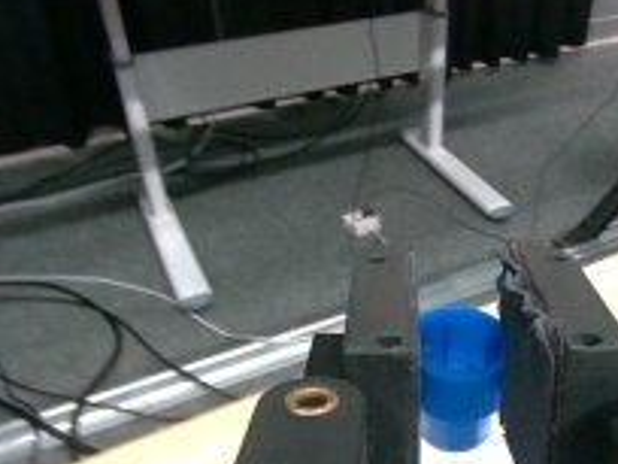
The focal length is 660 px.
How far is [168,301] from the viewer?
141.8cm

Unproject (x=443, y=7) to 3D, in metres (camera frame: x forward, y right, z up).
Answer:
(1.606, 0.330, 0.543)

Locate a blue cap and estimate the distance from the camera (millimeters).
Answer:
(458,374), 87 millimeters

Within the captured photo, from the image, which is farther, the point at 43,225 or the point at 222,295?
the point at 43,225

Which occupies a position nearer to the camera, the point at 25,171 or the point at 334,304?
the point at 334,304

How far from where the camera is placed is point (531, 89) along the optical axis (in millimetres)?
2244

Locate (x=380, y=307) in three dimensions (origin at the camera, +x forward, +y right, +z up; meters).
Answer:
(0.087, 0.010, -0.010)

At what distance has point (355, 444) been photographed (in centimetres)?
6.3

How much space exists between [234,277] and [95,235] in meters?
0.41

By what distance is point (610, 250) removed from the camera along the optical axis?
1408 mm

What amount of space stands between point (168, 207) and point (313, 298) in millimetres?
456

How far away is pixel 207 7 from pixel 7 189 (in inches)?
28.10

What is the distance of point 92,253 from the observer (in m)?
1.59

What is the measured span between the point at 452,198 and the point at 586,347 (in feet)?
5.38

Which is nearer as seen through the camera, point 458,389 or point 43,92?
point 458,389

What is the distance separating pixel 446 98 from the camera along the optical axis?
2212mm

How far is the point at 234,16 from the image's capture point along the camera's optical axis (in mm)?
1902

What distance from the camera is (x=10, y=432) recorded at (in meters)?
1.15
